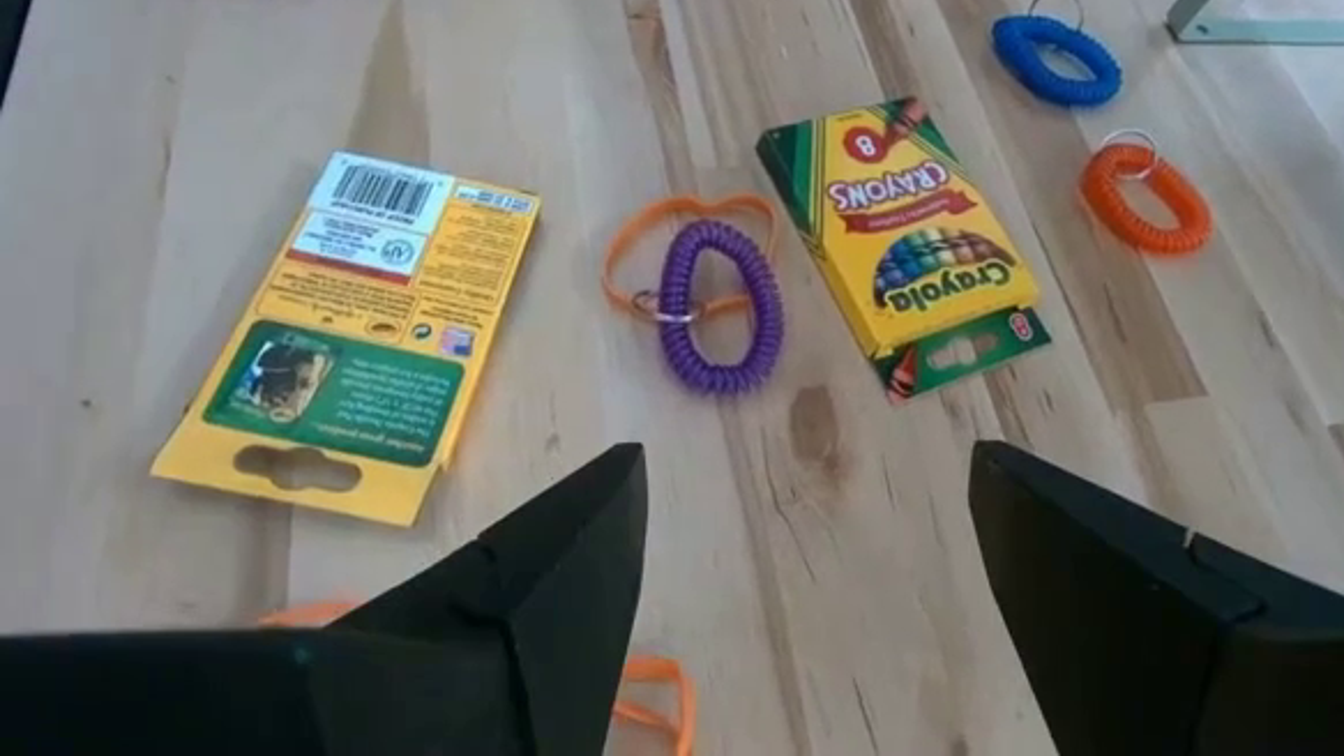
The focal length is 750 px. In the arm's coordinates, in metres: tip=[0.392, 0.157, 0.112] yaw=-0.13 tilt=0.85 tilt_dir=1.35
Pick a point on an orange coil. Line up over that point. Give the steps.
Orange coil: at (1146, 199)
Spot straight below the gripper: (747, 594)
Gap right in the image ≈ 0.168 m
Gap up in the image ≈ 0.164 m
Image right, in the arm's axes = (cos(yaw), sin(yaw)) = (cos(-0.13), sin(-0.13)) = (0.992, -0.130)
Image up, in the arm's axes = (-sin(yaw), cos(yaw)) = (0.130, 0.992)
Move = gap right × image right + gap up × image up = 0.168 × (0.992, -0.130) + 0.164 × (0.130, 0.992) = (0.188, 0.141) m
Target = tip + move = (0.392, 0.157) + (0.188, 0.141) = (0.580, 0.298) m
Length of the move = √(0.188² + 0.141²) = 0.235 m
Lined up before moving (within 0.02 m)? 0.235 ≥ 0.02, so no
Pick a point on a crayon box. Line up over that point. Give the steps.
Crayon box: at (349, 335)
Spot straight below the gripper: (747, 594)
Gap right in the image ≈ -0.121 m
Gap up in the image ≈ 0.068 m
Image right, in the arm's axes = (cos(yaw), sin(yaw)) = (cos(-0.13), sin(-0.13)) = (0.992, -0.130)
Image up, in the arm's axes = (-sin(yaw), cos(yaw)) = (0.130, 0.992)
Move = gap right × image right + gap up × image up = -0.121 × (0.992, -0.130) + 0.068 × (0.130, 0.992) = (-0.111, 0.083) m
Target = tip + move = (0.392, 0.157) + (-0.111, 0.083) = (0.281, 0.240) m
Length of the move = √((-0.111)² + 0.083²) = 0.139 m
Lined up before moving (within 0.02 m)? 0.139 ≥ 0.02, so no
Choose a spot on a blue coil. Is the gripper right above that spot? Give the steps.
Blue coil: at (1059, 58)
Spot straight below the gripper: (747, 594)
Gap right in the image ≈ 0.143 m
Gap up in the image ≈ 0.242 m
Image right, in the arm's axes = (cos(yaw), sin(yaw)) = (cos(-0.13), sin(-0.13)) = (0.992, -0.130)
Image up, in the arm's axes = (-sin(yaw), cos(yaw)) = (0.130, 0.992)
Move = gap right × image right + gap up × image up = 0.143 × (0.992, -0.130) + 0.242 × (0.130, 0.992) = (0.173, 0.221) m
Target = tip + move = (0.392, 0.157) + (0.173, 0.221) = (0.565, 0.378) m
Length of the move = √(0.173² + 0.221²) = 0.281 m
Lined up (within 0.02 m)? 0.281 ≥ 0.02, so no
